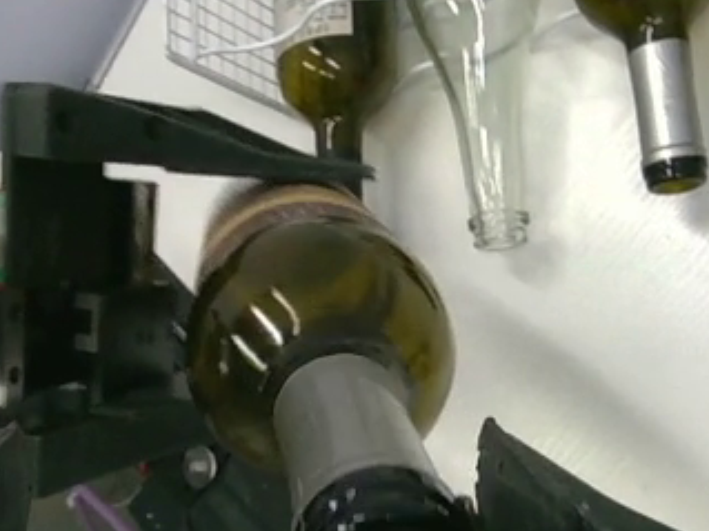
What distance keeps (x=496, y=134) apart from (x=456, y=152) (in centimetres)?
6.4

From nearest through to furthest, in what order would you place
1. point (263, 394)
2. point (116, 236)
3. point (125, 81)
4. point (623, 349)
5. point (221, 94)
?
point (263, 394) < point (116, 236) < point (623, 349) < point (221, 94) < point (125, 81)

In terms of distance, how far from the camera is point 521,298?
0.504 meters

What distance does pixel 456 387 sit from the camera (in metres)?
0.516

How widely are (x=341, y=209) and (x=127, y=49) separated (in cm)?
55.1

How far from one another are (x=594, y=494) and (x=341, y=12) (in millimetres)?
443

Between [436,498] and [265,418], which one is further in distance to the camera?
[265,418]

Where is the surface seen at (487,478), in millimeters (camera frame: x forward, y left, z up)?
(137, -21, -34)

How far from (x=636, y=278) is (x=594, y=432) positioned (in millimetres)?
84

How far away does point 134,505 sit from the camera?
64.1 cm

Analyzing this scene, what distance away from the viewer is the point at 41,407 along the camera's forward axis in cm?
27.5

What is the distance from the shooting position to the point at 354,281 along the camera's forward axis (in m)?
0.214

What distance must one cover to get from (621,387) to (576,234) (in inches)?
3.45

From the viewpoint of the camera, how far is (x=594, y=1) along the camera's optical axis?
1.476 ft

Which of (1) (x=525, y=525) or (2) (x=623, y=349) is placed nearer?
(1) (x=525, y=525)

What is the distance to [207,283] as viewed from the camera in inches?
8.91

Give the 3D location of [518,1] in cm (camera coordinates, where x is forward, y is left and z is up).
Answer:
(48.8, -8.7, 14.1)

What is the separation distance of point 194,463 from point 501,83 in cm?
33.3

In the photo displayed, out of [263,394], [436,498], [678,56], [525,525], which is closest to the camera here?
[525,525]

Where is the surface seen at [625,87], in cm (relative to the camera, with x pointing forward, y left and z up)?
(49.4, -14.6, 9.6)

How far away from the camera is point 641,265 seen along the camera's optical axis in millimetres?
470

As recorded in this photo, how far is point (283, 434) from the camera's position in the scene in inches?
6.95

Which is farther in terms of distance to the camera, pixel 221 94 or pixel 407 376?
pixel 221 94
